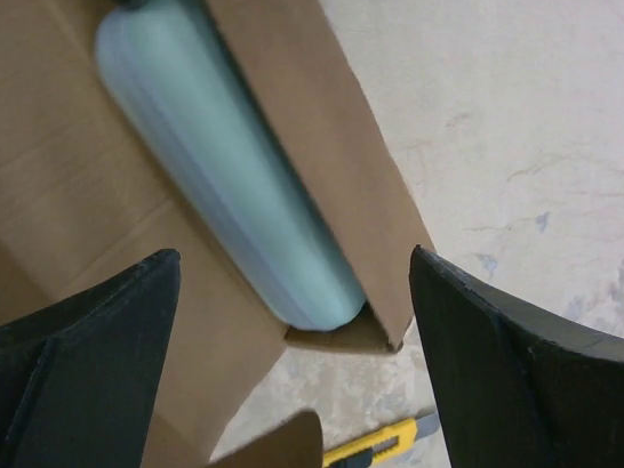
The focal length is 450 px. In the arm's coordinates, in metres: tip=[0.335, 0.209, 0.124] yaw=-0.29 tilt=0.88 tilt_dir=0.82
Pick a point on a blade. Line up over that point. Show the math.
Blade: pixel (429, 425)
Spot straight below the gripper: (234, 231)
Gap right in the picture ~ 0.184 m
Gap up in the picture ~ -0.184 m
Picture right, in the arm's axes = (cos(yaw), sin(yaw)) = (cos(-0.29), sin(-0.29)) = (0.958, -0.286)
Picture up, in the arm's axes = (-sin(yaw), cos(yaw)) = (0.286, 0.958)
Move = gap right * picture right + gap up * picture up = 0.184 * (0.958, -0.286) + (-0.184) * (0.286, 0.958) = (0.124, -0.229) m
Goal = tip + move = (0.335, 0.209) + (0.124, -0.229) = (0.459, -0.020) m
Distance to move = sqrt(0.124**2 + (-0.229)**2) = 0.260 m
Lined up before moving (within 0.02 m)? 0.260 >= 0.02, so no
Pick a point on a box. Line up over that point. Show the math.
Box: pixel (45, 194)
Spot straight below the gripper: (234, 231)
Gap right in the picture ~ -0.073 m
Gap up in the picture ~ 0.018 m
Picture right, in the arm's axes = (cos(yaw), sin(yaw)) = (cos(-0.29), sin(-0.29)) = (0.958, -0.286)
Picture up, in the arm's axes = (-sin(yaw), cos(yaw)) = (0.286, 0.958)
Move = gap right * picture right + gap up * picture up = -0.073 * (0.958, -0.286) + 0.018 * (0.286, 0.958) = (-0.065, 0.038) m
Goal = tip + move = (0.335, 0.209) + (-0.065, 0.038) = (0.270, 0.247) m
Distance to move = sqrt((-0.065)**2 + 0.038**2) = 0.075 m
Lined up before moving (within 0.02 m)? 0.075 >= 0.02, so no
